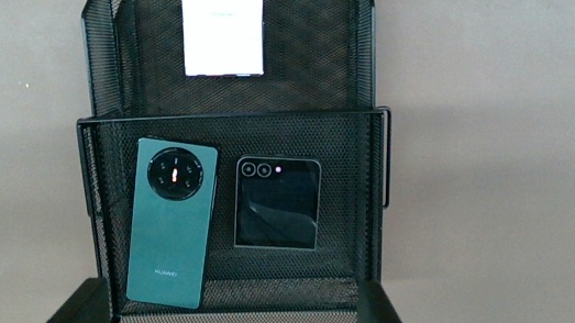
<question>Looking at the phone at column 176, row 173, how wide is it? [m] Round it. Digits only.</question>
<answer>0.07</answer>
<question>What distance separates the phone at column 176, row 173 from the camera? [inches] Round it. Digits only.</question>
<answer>14</answer>
